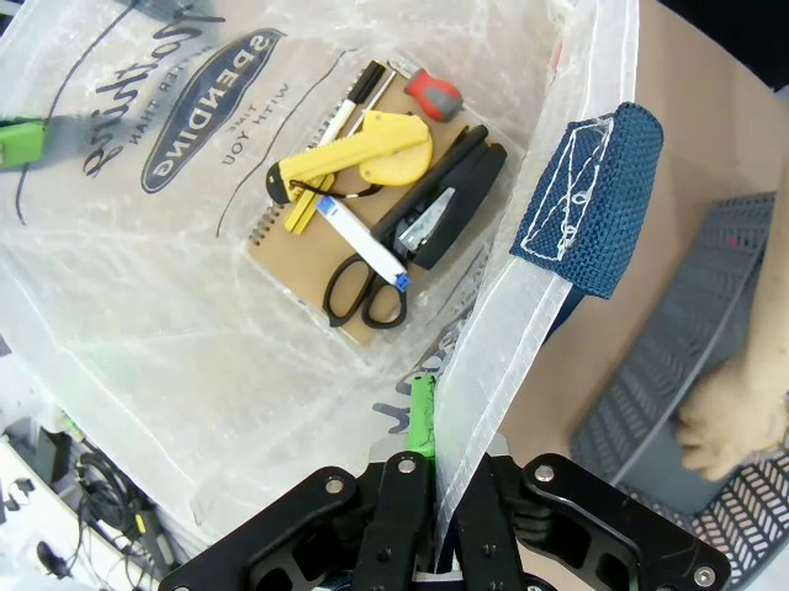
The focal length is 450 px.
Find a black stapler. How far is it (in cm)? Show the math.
Pixel: (444, 203)
Endpoints: (403, 246), (498, 144)
Span in the image = √((498 - 403)² + (246 - 144)²) = 139 px
Real span ≈ 7.8 cm
Depth = focal length × real span / span in the image = 450 × 7.8 / 139 = 25.3 cm
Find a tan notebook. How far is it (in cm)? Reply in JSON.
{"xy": [308, 246], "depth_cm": 28.2}
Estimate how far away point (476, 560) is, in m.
0.07
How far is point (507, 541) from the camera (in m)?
0.08
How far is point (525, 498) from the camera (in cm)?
9.3
